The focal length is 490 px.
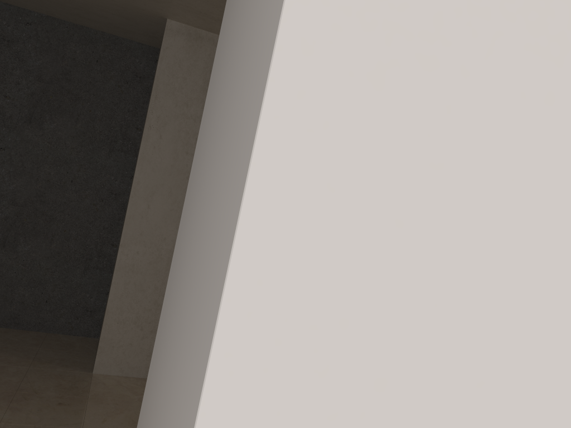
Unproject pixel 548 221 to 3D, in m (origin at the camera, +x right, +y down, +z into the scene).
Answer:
(0.40, 0.01, 0.74)

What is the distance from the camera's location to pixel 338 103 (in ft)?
2.07

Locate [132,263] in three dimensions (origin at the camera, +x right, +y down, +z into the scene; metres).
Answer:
(-1.06, 0.34, 3.44)

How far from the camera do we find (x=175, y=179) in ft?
11.5

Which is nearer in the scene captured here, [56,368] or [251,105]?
[251,105]

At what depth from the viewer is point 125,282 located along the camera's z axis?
3430 mm

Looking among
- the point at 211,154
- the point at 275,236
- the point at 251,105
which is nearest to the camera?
the point at 275,236

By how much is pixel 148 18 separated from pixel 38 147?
139 centimetres

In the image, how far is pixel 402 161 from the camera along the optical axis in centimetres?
66

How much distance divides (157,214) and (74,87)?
55.1 inches

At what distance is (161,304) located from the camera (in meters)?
3.51

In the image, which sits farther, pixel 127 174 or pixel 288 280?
pixel 127 174

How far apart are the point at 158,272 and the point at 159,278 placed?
4cm

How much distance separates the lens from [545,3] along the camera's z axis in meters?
0.72

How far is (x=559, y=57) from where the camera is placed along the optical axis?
28.8 inches

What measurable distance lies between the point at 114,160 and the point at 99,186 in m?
0.25

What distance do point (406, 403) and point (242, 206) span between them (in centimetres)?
36

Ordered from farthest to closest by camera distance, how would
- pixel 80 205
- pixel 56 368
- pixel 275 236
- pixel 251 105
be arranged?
pixel 80 205 > pixel 56 368 > pixel 251 105 > pixel 275 236

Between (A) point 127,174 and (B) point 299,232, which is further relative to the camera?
(A) point 127,174

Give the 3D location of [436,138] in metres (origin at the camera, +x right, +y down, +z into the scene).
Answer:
(0.21, -0.10, 0.68)

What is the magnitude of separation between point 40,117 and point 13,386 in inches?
81.4

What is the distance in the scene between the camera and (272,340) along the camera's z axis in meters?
0.62

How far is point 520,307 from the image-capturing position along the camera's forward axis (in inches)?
29.1
